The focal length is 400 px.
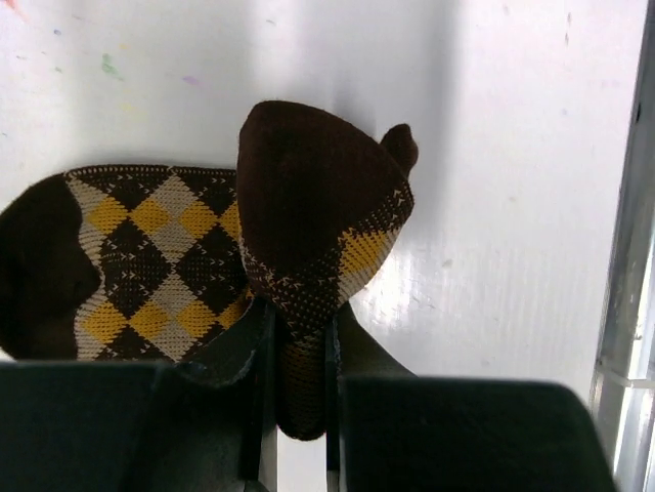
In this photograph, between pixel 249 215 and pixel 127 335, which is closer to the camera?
pixel 249 215

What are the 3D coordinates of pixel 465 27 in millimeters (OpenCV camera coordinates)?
(56, -89, 159)

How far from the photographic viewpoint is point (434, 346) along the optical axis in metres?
0.178

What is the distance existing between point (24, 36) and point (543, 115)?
0.668ft

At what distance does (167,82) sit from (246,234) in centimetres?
7.8

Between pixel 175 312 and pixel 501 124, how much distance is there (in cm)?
15.1

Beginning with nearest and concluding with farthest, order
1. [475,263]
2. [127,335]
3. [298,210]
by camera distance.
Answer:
[298,210] < [127,335] < [475,263]

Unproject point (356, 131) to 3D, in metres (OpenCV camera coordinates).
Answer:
(0.009, -0.033, 0.112)

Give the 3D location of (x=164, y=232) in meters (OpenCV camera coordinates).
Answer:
(-0.060, -0.006, 0.149)

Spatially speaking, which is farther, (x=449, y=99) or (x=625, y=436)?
(x=625, y=436)

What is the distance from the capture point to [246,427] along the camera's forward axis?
63mm

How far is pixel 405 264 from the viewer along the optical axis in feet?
0.561

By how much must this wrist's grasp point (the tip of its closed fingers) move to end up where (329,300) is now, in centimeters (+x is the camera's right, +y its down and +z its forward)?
(0.7, -0.3, -3.3)

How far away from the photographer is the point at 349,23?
6.08 inches

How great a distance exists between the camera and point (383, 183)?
0.373 ft

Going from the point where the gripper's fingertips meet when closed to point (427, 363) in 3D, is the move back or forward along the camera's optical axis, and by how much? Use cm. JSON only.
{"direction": "forward", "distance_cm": 2.9}

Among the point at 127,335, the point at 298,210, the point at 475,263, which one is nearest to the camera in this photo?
the point at 298,210

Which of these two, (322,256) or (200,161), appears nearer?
(322,256)

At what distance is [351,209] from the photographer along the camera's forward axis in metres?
0.112

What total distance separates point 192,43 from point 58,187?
7.3 centimetres

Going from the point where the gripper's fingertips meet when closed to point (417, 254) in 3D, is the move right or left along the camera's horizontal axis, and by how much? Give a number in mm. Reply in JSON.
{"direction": "right", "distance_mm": 45}

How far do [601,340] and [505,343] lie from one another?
0.159ft

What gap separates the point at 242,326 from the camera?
0.102 metres

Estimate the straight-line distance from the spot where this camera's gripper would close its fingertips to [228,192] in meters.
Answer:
0.050

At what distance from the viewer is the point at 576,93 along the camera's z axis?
16.8 centimetres

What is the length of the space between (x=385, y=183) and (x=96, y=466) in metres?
0.097

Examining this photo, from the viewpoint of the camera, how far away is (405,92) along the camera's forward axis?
0.160 meters
